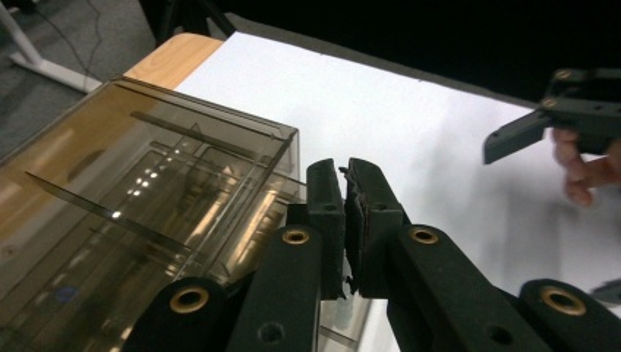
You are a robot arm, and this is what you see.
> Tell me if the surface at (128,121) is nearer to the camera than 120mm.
no
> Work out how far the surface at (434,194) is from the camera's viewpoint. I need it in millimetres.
282mm
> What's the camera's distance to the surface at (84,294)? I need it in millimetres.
214mm
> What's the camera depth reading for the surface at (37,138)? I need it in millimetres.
180mm
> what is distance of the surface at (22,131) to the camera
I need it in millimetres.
1300mm
